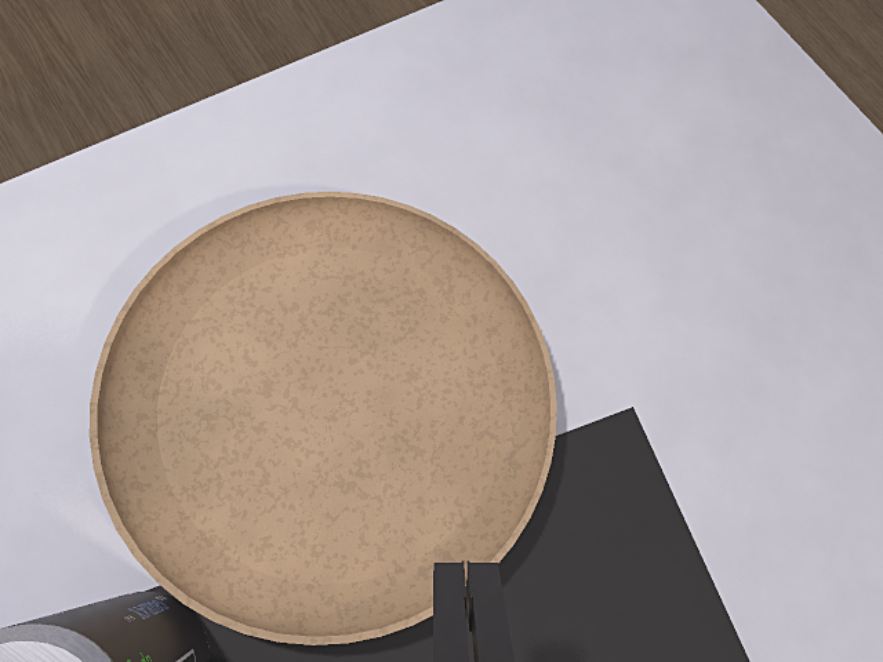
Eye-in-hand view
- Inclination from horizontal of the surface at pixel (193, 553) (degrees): 38
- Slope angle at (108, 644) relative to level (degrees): 90
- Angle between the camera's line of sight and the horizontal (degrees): 69
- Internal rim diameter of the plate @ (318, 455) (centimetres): 22.7
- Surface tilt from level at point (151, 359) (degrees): 37
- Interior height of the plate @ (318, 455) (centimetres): 2.5
